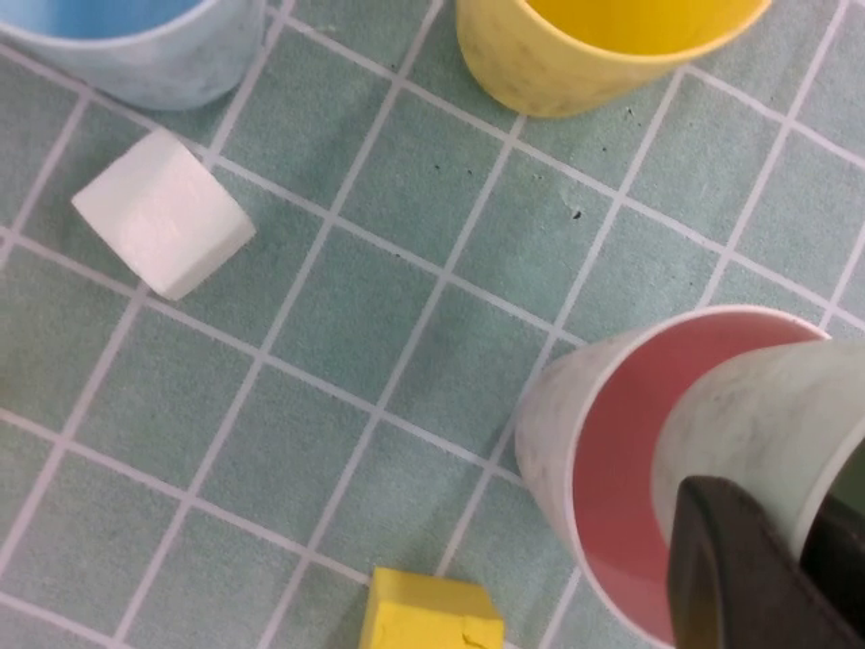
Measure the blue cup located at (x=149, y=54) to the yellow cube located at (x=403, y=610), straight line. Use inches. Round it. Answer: Measured in 3D, the distance from the blue cup located at (x=149, y=54) to the yellow cube located at (x=403, y=610) is 6 in.
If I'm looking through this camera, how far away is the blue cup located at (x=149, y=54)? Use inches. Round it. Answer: The range from the camera to the blue cup located at (x=149, y=54) is 8 in.
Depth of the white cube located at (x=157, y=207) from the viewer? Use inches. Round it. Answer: The white cube located at (x=157, y=207) appears at a camera distance of 9 in.
